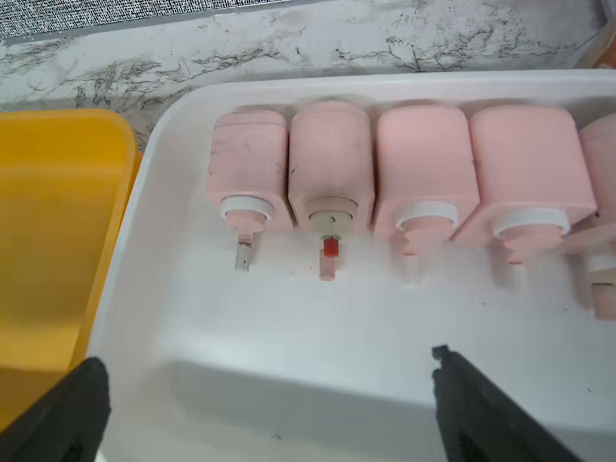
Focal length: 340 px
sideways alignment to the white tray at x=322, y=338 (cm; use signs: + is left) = -3.7
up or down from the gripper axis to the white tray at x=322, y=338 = down
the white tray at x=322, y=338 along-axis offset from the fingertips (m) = 0.112
